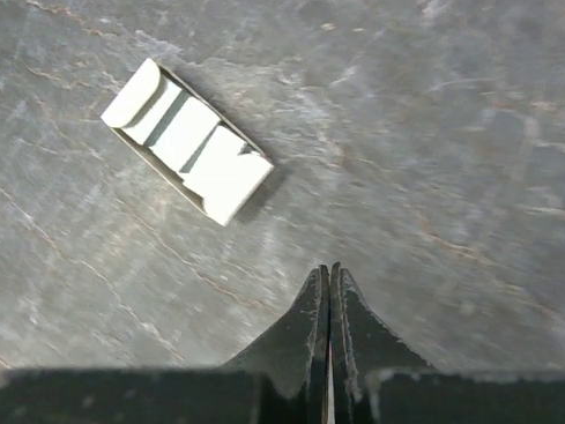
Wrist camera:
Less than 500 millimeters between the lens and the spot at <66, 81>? yes
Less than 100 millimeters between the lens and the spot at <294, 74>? no
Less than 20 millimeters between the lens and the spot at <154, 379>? no
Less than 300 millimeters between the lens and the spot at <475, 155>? yes
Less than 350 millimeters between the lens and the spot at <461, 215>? yes
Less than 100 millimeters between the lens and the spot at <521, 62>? no
